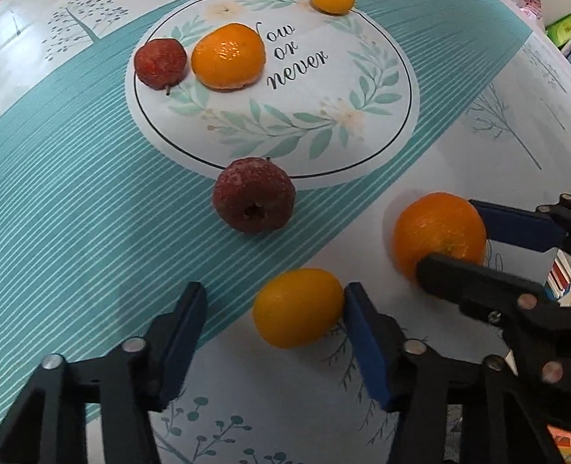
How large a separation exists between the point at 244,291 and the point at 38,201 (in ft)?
0.438

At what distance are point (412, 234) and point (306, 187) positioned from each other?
0.058 meters

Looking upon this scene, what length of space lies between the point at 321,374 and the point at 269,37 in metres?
0.211

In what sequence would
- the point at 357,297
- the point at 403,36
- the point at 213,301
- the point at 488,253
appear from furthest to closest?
the point at 403,36 → the point at 488,253 → the point at 213,301 → the point at 357,297

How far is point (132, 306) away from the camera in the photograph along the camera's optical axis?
122 mm

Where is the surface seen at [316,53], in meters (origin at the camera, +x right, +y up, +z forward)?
(0.023, 0.122, 0.175)

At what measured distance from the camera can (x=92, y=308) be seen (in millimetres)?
119

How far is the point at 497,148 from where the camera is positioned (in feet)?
0.573

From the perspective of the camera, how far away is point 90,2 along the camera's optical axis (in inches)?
6.97

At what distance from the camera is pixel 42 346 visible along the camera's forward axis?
108 mm

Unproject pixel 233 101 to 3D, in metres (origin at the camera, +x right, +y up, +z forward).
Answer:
(-0.030, 0.075, 0.156)

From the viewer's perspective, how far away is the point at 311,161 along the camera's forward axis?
5.95 inches

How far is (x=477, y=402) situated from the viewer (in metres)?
0.057

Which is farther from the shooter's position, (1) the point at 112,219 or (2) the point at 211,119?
(2) the point at 211,119

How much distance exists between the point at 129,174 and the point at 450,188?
7.29 inches

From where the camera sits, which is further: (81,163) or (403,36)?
(403,36)

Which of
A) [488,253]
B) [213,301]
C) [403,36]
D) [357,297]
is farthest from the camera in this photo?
[403,36]

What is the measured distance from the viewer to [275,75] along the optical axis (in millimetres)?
164

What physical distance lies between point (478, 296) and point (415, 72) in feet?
0.577

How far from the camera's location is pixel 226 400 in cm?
11.6

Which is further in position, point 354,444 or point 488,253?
point 488,253

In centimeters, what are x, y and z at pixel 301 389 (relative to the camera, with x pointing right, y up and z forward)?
(0.8, -7.3, 12.2)

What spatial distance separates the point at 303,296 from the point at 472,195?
0.437 feet
